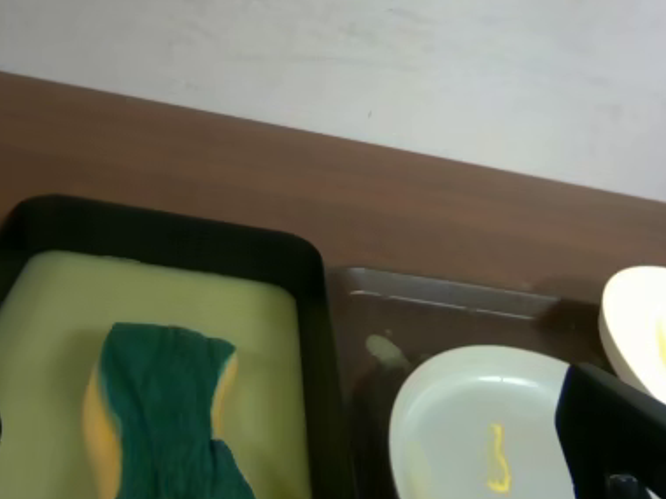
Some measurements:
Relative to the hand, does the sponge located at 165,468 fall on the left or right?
Left
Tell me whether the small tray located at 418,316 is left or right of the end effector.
Right
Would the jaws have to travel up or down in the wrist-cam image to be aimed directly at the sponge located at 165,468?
Down
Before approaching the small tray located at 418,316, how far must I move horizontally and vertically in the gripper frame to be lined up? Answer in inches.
3.7 in to the right / 6.9 in down
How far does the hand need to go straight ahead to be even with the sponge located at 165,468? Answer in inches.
3.4 in
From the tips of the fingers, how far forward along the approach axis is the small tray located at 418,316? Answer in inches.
9.8 in
